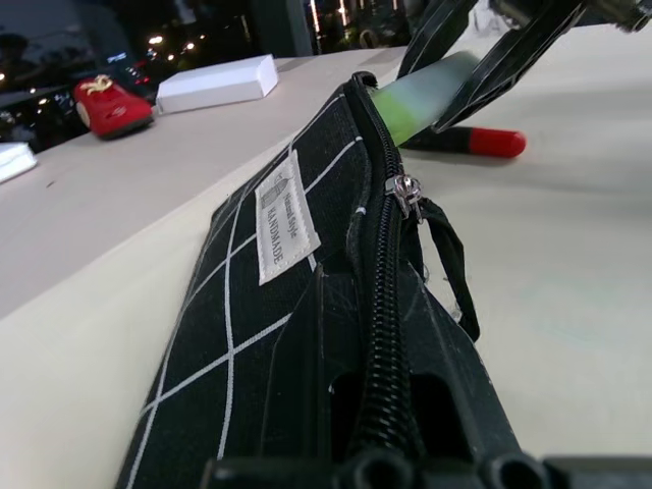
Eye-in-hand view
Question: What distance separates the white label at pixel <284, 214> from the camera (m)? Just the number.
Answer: 0.157

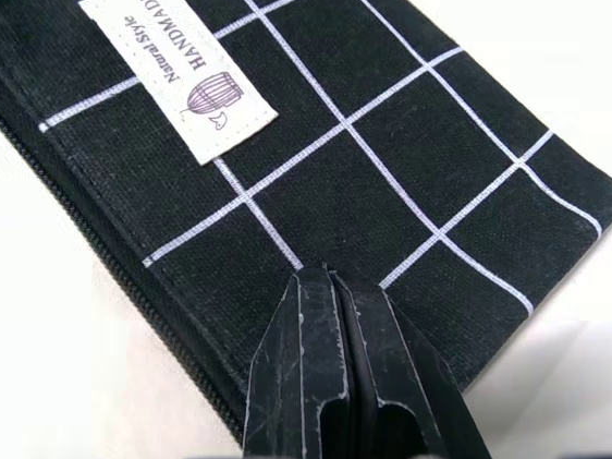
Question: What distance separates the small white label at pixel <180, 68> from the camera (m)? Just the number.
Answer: 0.113

